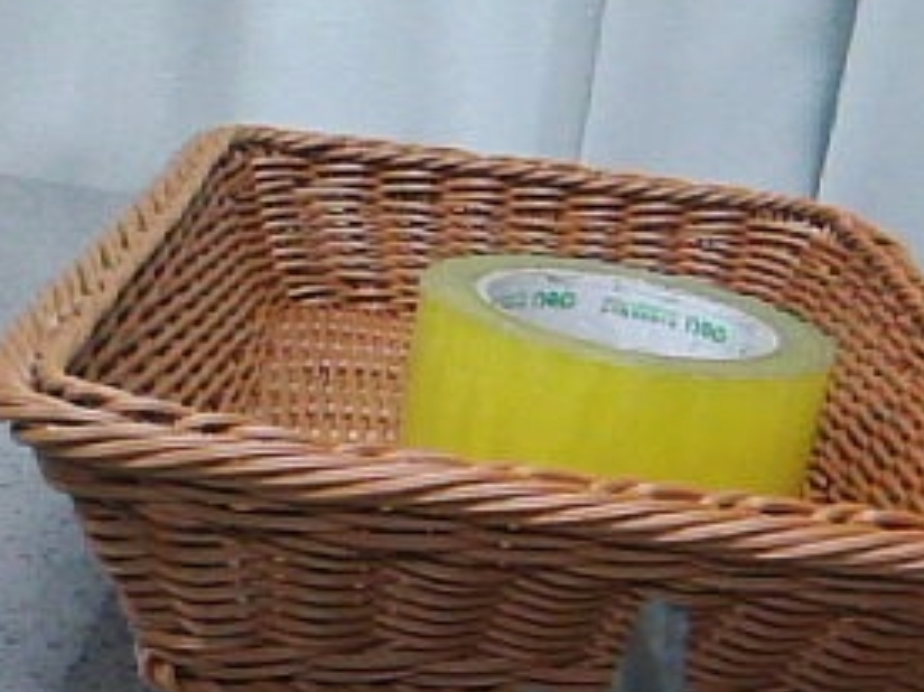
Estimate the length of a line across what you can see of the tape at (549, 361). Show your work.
Actual size ≈ 10.3 cm
Opposite edges: (415, 344), (821, 397)
Size in the image = sqrt((821 - 415)^2 + (397 - 344)^2) = 409 px
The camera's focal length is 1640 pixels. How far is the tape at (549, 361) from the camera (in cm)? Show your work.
Distance from the camera = focal length * actual size / size in the image = 1640 * 10.3 / 409 = 41.3 cm
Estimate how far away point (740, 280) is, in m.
0.614
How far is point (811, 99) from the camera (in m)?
0.775
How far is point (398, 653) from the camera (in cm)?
32.2
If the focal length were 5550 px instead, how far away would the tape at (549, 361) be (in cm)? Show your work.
Distance from the camera = focal length * actual size / size in the image = 5550 * 10.3 / 409 = 139.8 cm
